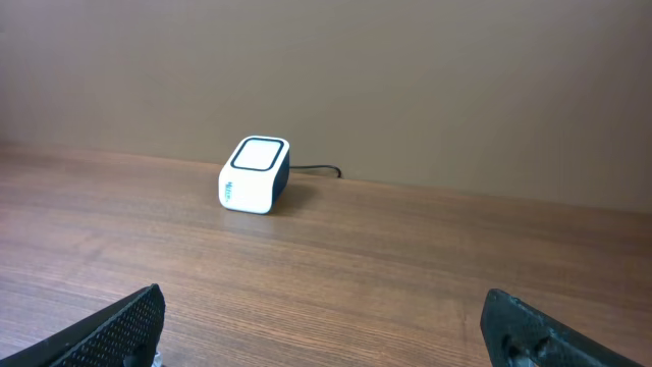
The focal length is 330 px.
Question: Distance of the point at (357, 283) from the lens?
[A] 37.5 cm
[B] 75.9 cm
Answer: [A] 37.5 cm

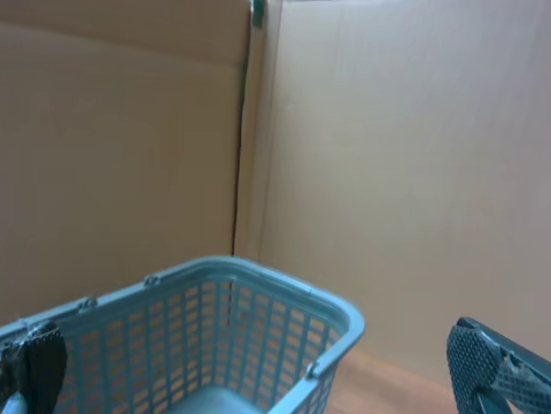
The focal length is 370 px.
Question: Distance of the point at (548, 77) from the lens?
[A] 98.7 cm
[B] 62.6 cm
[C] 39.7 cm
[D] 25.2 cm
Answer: [B] 62.6 cm

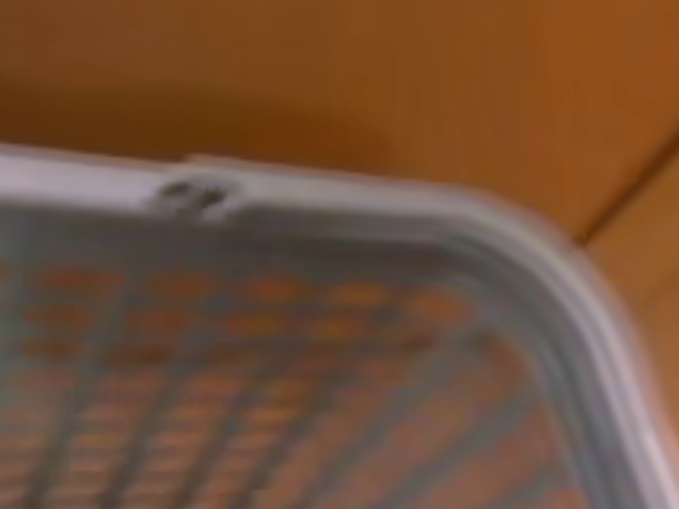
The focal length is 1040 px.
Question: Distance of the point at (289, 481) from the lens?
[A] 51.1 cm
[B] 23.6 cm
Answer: [A] 51.1 cm

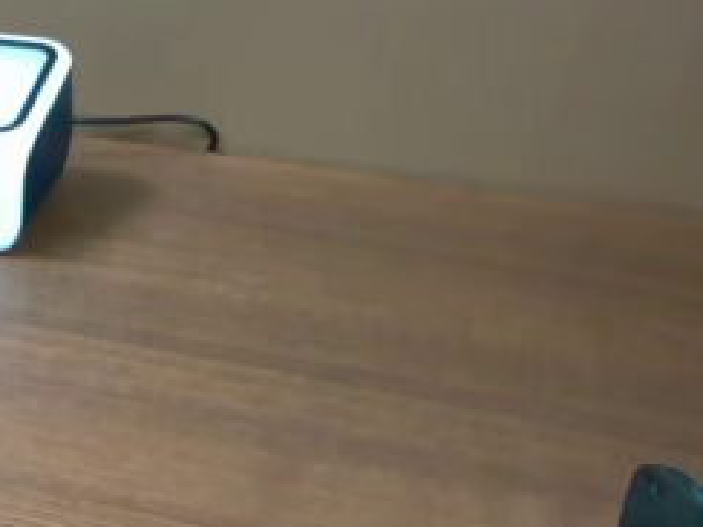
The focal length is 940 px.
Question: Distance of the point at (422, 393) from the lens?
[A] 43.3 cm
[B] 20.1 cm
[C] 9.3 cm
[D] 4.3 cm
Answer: [A] 43.3 cm

